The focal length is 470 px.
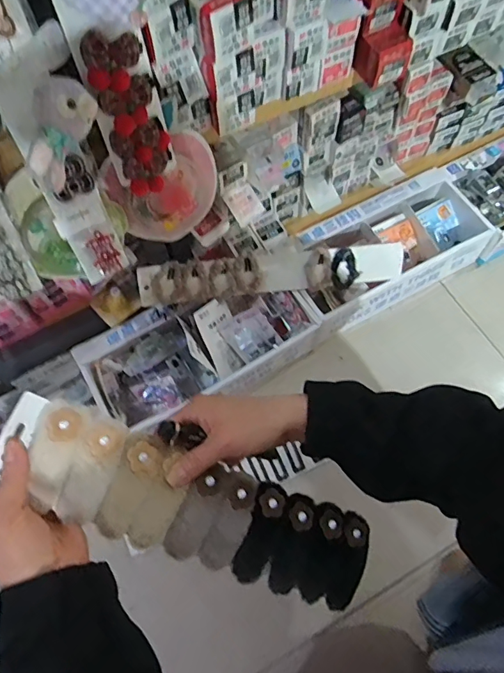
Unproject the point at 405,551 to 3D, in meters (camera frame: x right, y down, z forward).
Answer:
(0.231, 0.323, 0.711)

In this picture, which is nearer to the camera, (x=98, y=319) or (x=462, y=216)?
(x=98, y=319)

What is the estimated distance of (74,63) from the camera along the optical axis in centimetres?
37.9

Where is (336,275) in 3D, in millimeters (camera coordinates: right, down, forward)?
(138, -101, 767)

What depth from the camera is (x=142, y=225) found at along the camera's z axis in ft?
1.764

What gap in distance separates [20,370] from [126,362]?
0.168 metres

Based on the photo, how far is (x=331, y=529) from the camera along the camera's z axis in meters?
0.451

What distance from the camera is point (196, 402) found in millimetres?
419

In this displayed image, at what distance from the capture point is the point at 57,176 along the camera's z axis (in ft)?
1.306

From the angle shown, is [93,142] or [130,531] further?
[93,142]

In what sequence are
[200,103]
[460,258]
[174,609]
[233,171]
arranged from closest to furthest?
[200,103], [233,171], [174,609], [460,258]

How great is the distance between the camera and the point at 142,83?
402 millimetres

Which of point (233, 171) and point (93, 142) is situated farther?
point (233, 171)

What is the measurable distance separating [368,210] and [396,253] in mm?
133

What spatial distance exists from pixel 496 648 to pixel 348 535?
0.183 metres

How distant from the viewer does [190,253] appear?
75.2cm

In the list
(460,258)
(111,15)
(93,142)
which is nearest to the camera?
(111,15)

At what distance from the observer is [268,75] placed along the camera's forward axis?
0.526m

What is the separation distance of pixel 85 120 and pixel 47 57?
0.054 m

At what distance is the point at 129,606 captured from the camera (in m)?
0.708

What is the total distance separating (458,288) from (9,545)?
835 mm

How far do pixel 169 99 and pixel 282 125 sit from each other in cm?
25.9

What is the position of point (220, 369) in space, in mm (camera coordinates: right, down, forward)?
(-50, 52, 756)
